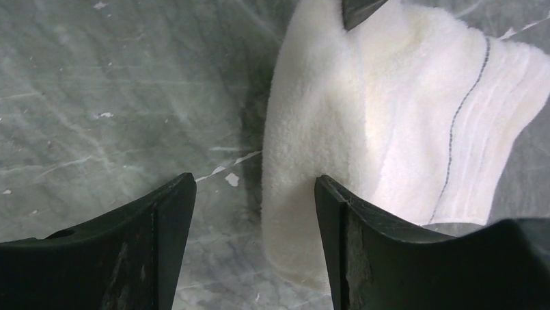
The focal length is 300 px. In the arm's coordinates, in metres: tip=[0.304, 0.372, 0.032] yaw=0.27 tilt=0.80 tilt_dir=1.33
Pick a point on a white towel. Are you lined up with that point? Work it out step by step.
White towel: pixel (408, 97)
Where the gripper would land, going straight down: (236, 169)
Offset right in the picture ~ 0.111 m
Offset up in the picture ~ 0.040 m
Picture right, in the arm's axes = (cos(yaw), sin(yaw)) = (cos(0.27), sin(0.27)) = (0.964, 0.267)
Picture up, in the arm's axes = (-sin(yaw), cos(yaw)) = (-0.267, 0.964)
Move = offset right * picture right + offset up * picture up = 0.111 * (0.964, 0.267) + 0.040 * (-0.267, 0.964) = (0.096, 0.068) m
Target = tip + move = (0.304, 0.372) + (0.096, 0.068) = (0.400, 0.440) m
Length of the move = sqrt(0.096**2 + 0.068**2) = 0.118 m
Lined up (within 0.02 m)? 0.118 >= 0.02, so no
